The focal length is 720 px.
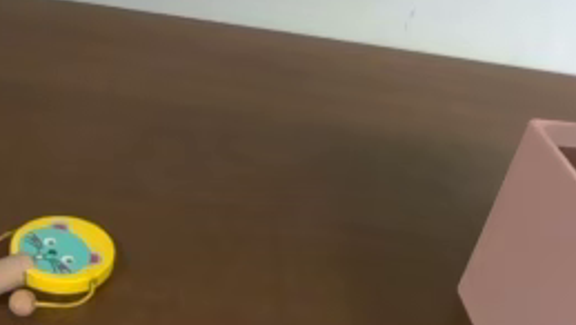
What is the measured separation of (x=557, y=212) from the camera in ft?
1.040

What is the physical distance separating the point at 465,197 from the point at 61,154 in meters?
0.249

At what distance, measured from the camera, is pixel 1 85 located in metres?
0.466

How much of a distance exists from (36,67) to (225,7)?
18.2 centimetres

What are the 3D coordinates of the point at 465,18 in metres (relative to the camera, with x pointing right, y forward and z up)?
(0.147, 0.626, 0.121)

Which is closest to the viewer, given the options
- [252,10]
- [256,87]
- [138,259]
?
[138,259]

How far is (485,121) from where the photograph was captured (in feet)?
1.823

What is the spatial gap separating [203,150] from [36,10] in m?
0.230

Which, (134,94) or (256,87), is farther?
(256,87)

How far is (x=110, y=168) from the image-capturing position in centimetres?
41.5

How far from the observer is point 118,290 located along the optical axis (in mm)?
338

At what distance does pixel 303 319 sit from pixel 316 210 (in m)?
0.088

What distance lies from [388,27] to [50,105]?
0.999 feet

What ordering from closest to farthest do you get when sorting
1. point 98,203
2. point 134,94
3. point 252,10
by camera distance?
1. point 98,203
2. point 134,94
3. point 252,10

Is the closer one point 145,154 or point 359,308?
point 359,308

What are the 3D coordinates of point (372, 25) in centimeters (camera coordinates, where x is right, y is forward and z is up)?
(7.0, 62.6, 11.7)

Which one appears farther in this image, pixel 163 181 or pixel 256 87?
pixel 256 87

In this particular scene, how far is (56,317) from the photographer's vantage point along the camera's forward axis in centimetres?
31.5

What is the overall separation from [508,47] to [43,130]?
1.327ft

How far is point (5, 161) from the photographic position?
1.313ft

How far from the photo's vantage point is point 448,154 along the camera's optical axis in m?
0.504

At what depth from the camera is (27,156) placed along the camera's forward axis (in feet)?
1.333

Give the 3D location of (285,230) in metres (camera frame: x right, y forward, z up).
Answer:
(-0.003, 0.401, -0.037)
